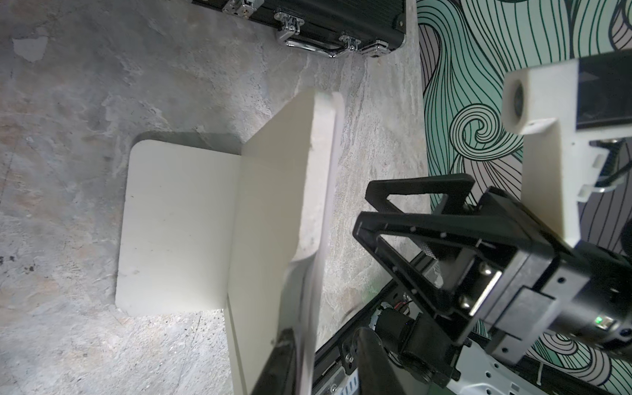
### I'd like the distance from the camera to the point at <392, 387>.
1: 1.5 in
2: 2.6 in
3: 0.8 in
4: 0.5 in
2: 2.6 in

### The point at <481, 269> and the point at <390, 227>: which is further from the camera?
1: the point at <390, 227>
2: the point at <481, 269>
1: the point at <390, 227>

### distance from the point at <392, 387> to the point at <582, 372>?
1: 15.9 in
2: 59.0 in
3: 30.6 in
4: 8.3 in
3: 30.6 in

### Quick one: depth of the point at <582, 372>?
1: 30.1 in
2: 44.5 in
3: 65.8 in
4: 20.4 in
4: 20.4 in

### Quick check: how far is the point at <390, 227> from the point at <345, 181>?
1: 6.8 in
2: 4.5 in
3: 10.3 in
4: 3.0 in
3: 10.3 in

### What's the depth of the point at <604, 60> in this frame?
1: 4.2 in
2: 6.2 in
1: 4.2 in

### Looking at this photo, is the point at <152, 180> farther from the camera than the point at <345, 181>?
1: Yes
2: No
2: No

### How far do you reckon the point at <481, 269> is from the point at <152, 180>?
1: 5.8 in
2: 3.2 in
3: 1.8 in
4: 10.4 in
4: 10.4 in

